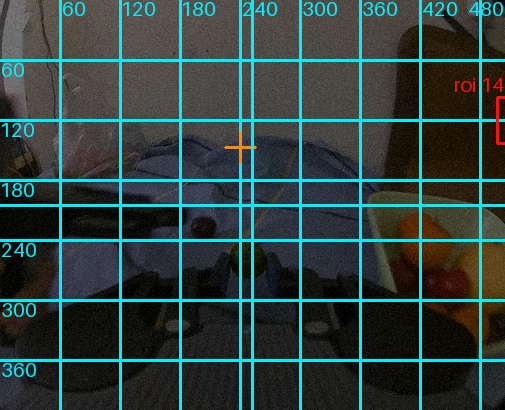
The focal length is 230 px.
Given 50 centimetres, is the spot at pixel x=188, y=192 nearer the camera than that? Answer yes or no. yes
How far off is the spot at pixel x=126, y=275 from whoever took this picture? Maybe 18.4 centimetres.
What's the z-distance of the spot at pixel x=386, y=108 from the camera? Somewhere near 28.6 centimetres.
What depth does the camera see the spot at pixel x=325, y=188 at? 33.2 centimetres or so.
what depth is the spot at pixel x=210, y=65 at Roughly 36.5 centimetres from the viewpoint.
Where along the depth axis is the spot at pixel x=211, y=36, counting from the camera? I'd say 33.6 centimetres.
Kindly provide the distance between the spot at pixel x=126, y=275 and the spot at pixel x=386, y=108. That's roughly 39.0 centimetres.
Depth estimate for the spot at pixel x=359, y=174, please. 33.0 centimetres or so.
